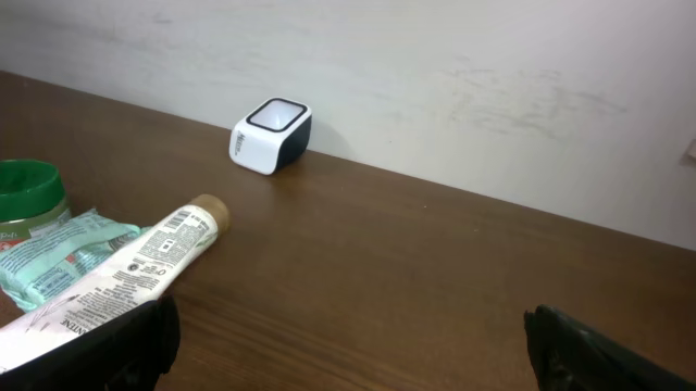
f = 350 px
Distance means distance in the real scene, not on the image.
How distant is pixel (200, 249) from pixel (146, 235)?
Approx. 1.9 inches
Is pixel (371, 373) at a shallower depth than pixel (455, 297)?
Yes
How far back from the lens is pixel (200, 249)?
Approx. 13.2 inches
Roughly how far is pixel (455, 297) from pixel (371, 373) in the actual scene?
Approx. 5.5 inches
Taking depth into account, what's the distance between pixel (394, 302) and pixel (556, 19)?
Approx. 17.5 inches
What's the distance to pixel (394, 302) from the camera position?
Approx. 13.9 inches
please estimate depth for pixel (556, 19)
Approx. 18.9 inches
